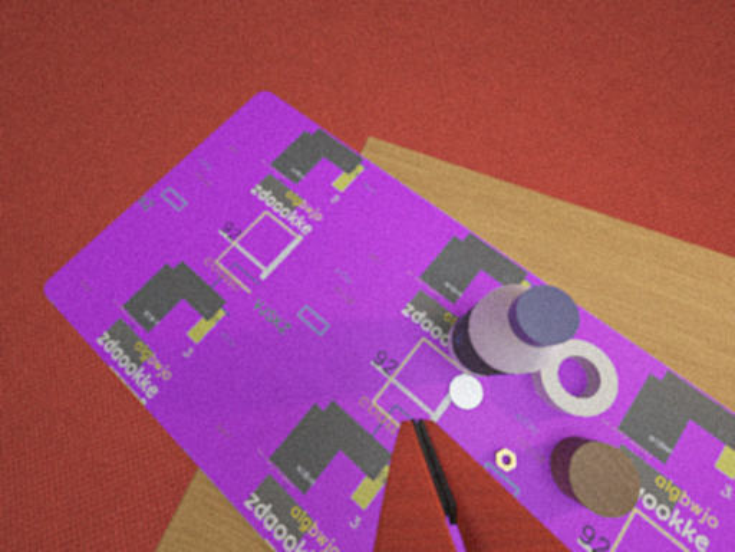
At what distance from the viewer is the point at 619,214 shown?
1.062 m

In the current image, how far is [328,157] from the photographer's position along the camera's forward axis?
353 mm

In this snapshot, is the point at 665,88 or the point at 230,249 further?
the point at 665,88

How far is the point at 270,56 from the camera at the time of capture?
1.322 m

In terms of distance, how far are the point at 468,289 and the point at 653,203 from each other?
1.127m

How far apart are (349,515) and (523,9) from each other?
173.1 cm

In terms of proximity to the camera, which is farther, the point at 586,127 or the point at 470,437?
the point at 586,127

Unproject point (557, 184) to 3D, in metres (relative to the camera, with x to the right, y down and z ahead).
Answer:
(0.606, -0.290, 1.102)

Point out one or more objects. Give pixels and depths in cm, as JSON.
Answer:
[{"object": "nut", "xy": [510, 459], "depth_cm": 26.0}, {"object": "coin", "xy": [465, 391], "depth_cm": 27.7}, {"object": "cylinder", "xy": [596, 476], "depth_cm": 23.2}, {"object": "bottle", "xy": [514, 331], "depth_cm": 17.7}]

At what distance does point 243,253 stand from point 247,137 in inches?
5.19

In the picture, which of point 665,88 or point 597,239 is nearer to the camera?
point 597,239

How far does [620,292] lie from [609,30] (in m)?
1.509

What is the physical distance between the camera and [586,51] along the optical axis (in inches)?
49.63

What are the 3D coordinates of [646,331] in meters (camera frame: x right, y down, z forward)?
(0.234, 0.046, 0.290)

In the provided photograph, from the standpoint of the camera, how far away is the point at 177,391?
0.950 feet

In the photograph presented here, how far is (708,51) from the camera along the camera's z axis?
123.5cm

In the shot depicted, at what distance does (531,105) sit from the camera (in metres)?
1.199

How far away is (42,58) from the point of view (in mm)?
1375
